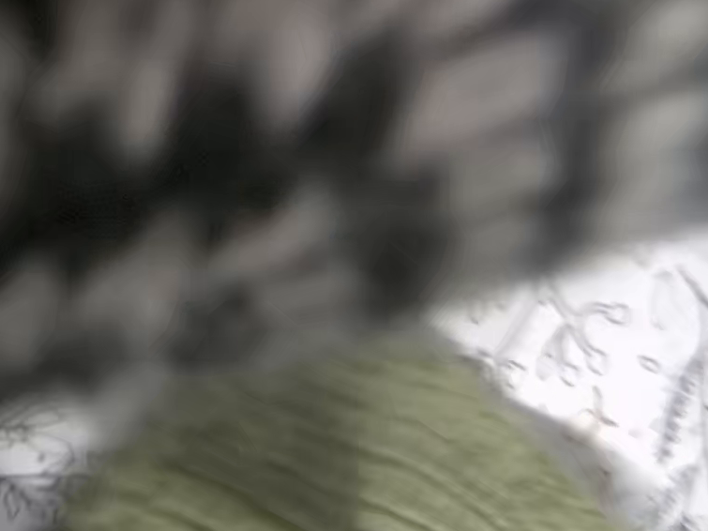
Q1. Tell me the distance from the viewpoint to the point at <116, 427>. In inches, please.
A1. 3.4 inches.

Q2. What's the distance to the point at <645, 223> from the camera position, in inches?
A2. 4.4 inches.

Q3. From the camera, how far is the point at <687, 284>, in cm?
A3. 12.4 centimeters.

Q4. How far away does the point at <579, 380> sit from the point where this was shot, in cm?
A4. 12.6 centimeters.

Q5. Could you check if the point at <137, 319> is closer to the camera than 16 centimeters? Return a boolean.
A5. True

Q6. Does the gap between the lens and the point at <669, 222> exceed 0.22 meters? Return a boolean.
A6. False

